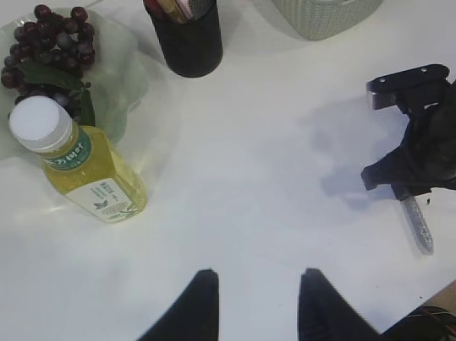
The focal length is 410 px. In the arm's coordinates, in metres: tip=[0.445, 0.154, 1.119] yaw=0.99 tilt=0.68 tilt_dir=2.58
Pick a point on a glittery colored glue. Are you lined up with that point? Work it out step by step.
Glittery colored glue: pixel (420, 224)
Where the gripper would land, going straight down: (259, 315)
Offset right in the picture ≈ 0.185 m
Offset up in the picture ≈ 0.102 m
Picture right, in the arm's axes = (cos(yaw), sin(yaw)) = (cos(0.99), sin(0.99)) = (0.549, 0.836)
Picture up, in the arm's axes = (-sin(yaw), cos(yaw)) = (-0.836, 0.549)
Move = offset right · picture right + offset up · picture up = 0.185 · (0.549, 0.836) + 0.102 · (-0.836, 0.549) = (0.016, 0.211) m
Goal = tip + move = (0.445, 0.154) + (0.016, 0.211) = (0.461, 0.365) m
Distance to move = √(0.016² + 0.211²) = 0.212 m
Lined up (within 0.02 m)? 0.212 ≥ 0.02, so no
